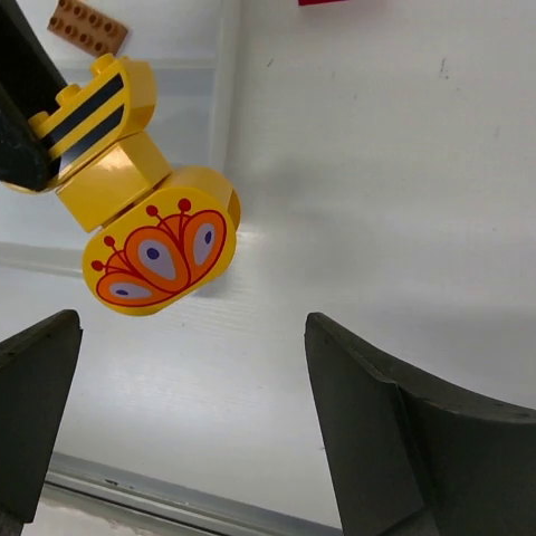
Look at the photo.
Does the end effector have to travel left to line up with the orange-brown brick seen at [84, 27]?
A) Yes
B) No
A) Yes
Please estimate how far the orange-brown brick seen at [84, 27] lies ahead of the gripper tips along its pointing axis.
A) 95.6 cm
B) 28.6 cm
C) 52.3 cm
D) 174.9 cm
B) 28.6 cm
